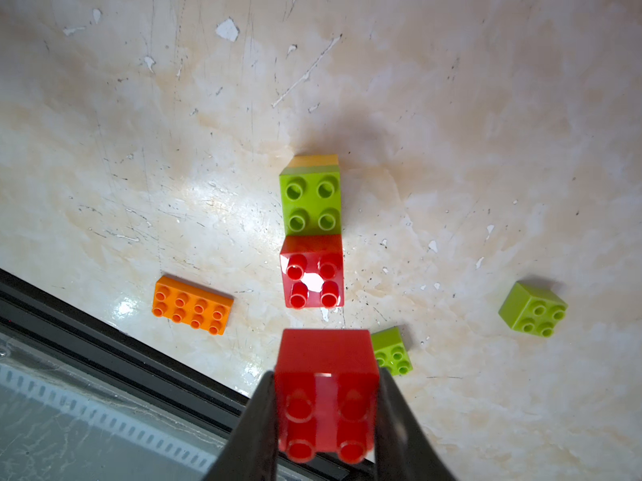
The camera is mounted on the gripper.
The spot at pixel (248,322) vs the spot at pixel (148,409), which is nearer the lens? The spot at pixel (248,322).
Out of the spot at pixel (93,403) and the spot at pixel (52,272), which one is the farther away? The spot at pixel (93,403).
Find the distance between the spot at pixel (189,461) and the camera. 32.7 cm.
